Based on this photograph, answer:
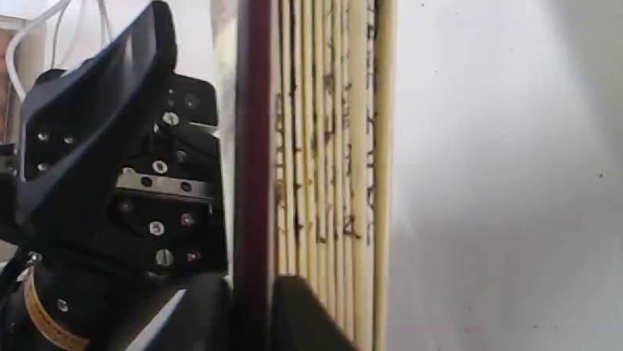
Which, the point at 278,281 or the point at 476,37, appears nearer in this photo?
the point at 278,281

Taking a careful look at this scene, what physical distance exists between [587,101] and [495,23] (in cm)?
5.0

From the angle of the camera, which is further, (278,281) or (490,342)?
(490,342)

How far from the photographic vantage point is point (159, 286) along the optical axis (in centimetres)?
25.4

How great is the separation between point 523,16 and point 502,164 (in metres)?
0.051

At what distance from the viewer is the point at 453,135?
27.5cm

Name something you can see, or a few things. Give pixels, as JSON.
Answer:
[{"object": "cream pleats", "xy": [332, 110]}]

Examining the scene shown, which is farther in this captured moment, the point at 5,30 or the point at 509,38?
the point at 5,30

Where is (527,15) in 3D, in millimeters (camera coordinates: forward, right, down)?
(247, 73, -54)

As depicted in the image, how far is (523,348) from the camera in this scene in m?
0.243

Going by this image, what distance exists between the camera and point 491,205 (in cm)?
25.7

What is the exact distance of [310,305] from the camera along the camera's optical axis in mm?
103

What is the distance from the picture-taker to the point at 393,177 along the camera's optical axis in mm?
304

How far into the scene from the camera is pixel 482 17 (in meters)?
0.265

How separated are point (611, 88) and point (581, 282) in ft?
0.193

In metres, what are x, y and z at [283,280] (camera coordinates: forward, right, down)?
(0.113, -0.004, 0.017)

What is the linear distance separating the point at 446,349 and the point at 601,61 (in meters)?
0.117

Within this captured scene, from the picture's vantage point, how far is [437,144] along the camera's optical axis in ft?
0.925
